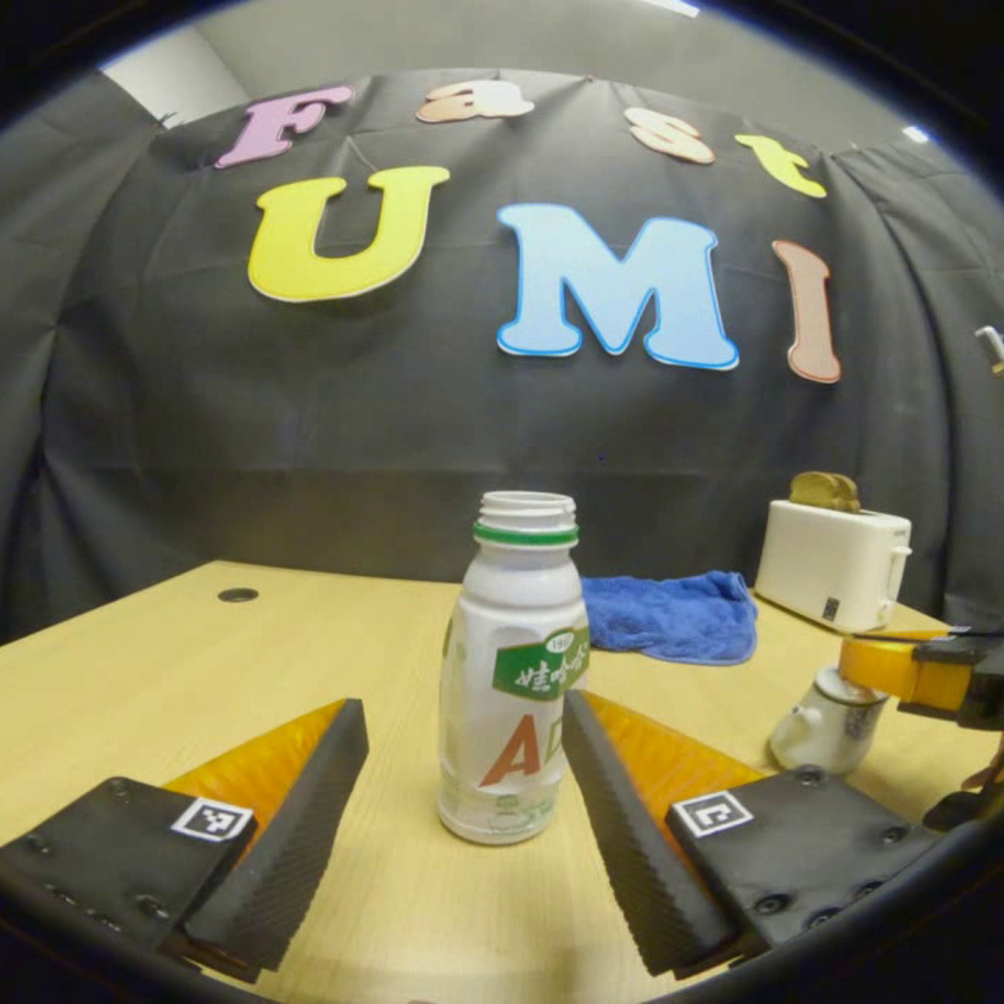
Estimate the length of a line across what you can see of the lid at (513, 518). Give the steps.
True span ≈ 3.5 cm
Endpoints: (478, 518), (575, 518)
Span in the image = 575 - 478 = 97 px
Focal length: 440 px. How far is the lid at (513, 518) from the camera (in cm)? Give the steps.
Distance from the camera = focal length · true span / span in the image = 440 · 3.5 / 97 = 15.9 cm
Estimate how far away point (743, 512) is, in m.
0.601
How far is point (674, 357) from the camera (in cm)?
57.1
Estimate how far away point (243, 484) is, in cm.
63.2
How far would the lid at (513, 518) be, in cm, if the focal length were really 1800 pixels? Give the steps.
Distance from the camera = focal length · true span / span in the image = 1800 · 3.5 / 97 = 64.9 cm
